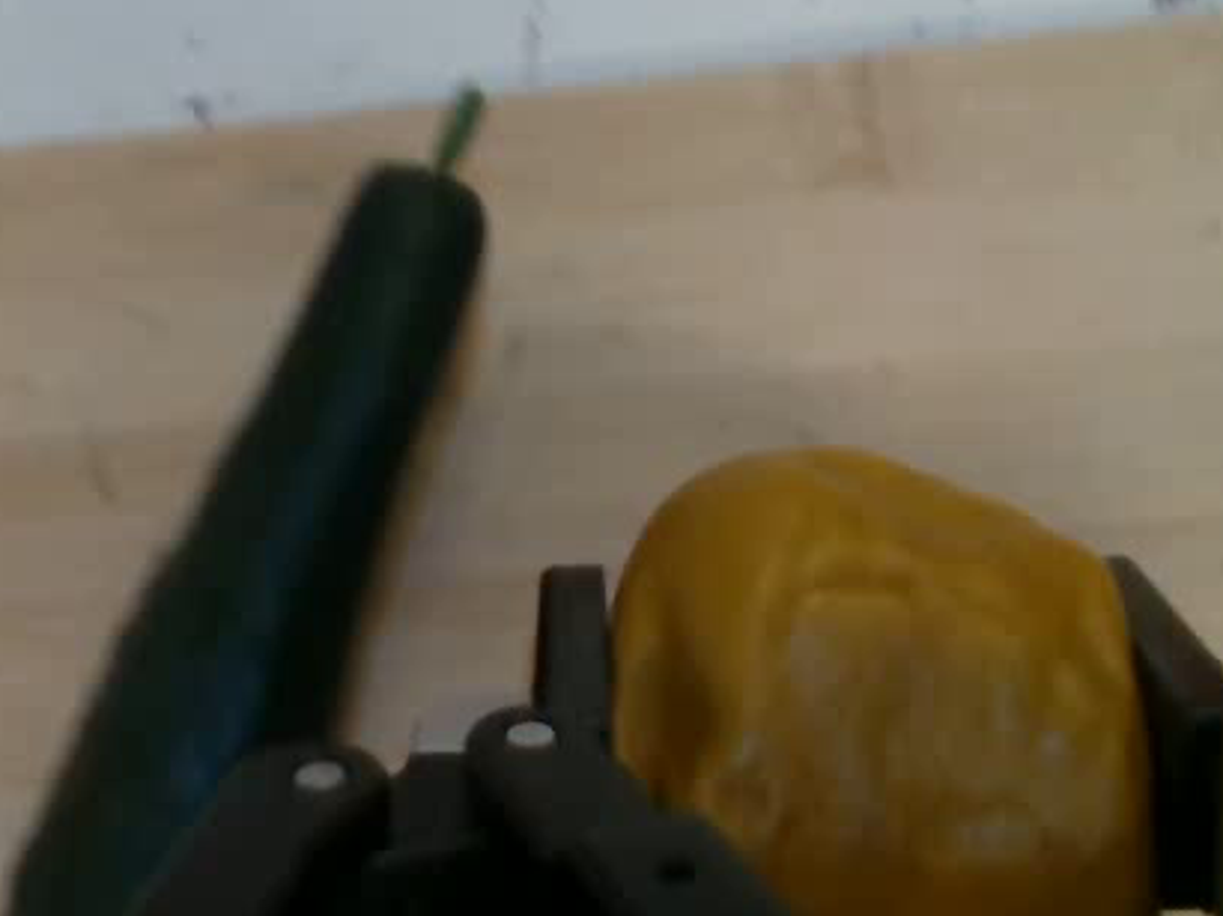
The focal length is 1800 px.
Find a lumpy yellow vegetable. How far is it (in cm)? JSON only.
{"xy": [878, 675], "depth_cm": 15.0}
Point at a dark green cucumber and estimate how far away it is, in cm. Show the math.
Location: (228, 660)
Edge pixels: (147, 591), (339, 687)
Size in pixels = sqrt((339 - 147)**2 + (687 - 591)**2) = 215 px
Actual size ~ 2.6 cm
Distance from the camera = focal length * actual size / size in pixels = 1800 * 2.6 / 215 = 21.8 cm
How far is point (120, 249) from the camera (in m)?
0.266
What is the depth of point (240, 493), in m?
0.218
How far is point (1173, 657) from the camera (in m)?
0.156
